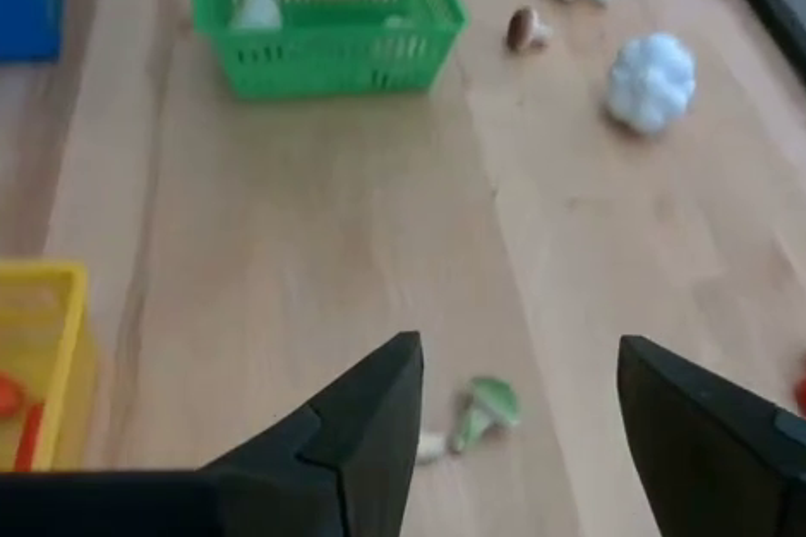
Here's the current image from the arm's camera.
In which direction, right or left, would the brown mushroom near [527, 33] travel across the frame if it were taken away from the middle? right
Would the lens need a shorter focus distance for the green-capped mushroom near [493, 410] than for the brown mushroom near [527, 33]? yes
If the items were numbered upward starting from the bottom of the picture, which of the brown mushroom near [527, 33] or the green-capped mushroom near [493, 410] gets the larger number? the brown mushroom
